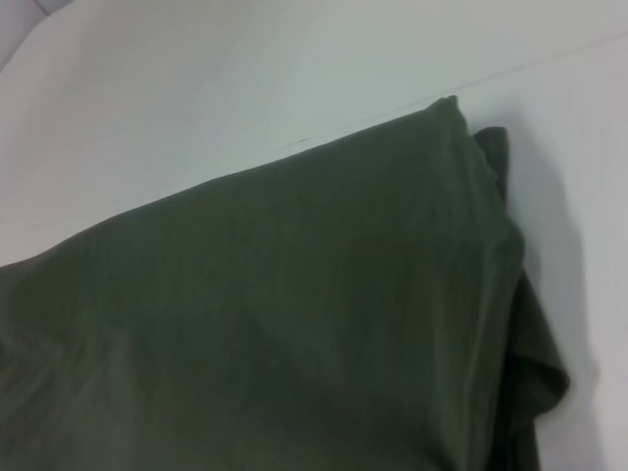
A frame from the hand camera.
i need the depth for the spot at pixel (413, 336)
About 26.5 cm
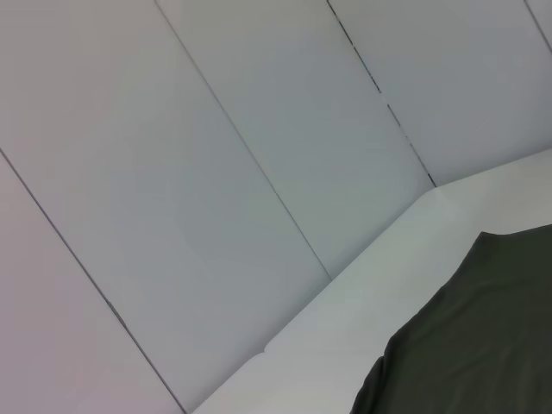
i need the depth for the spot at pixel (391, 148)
About 120.4 cm
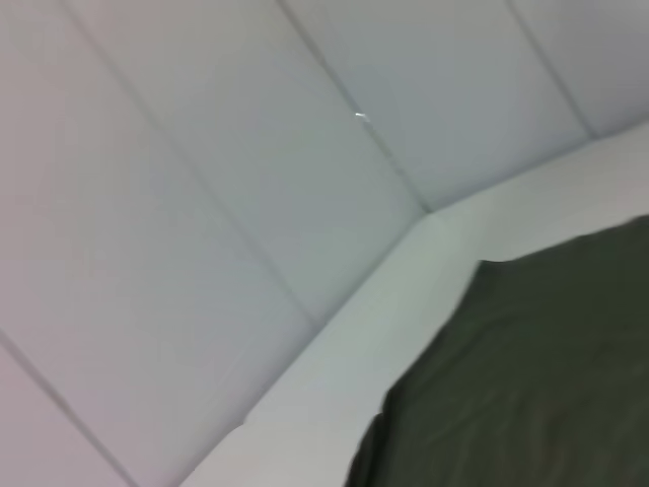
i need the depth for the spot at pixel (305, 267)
About 106.9 cm
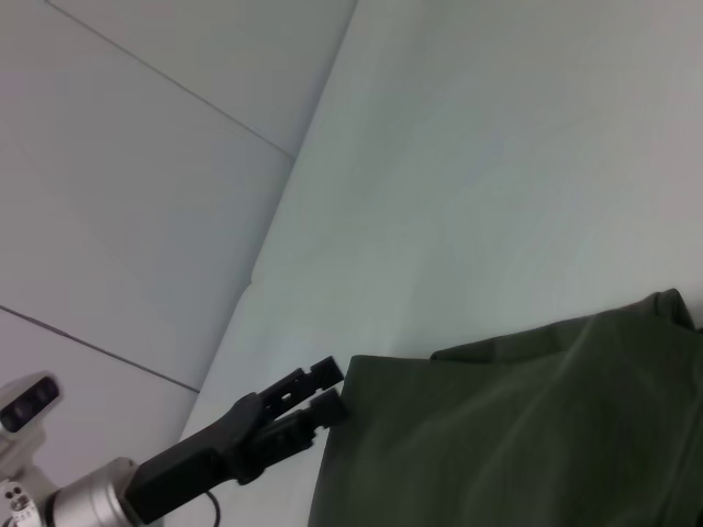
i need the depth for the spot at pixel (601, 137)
About 41.9 cm
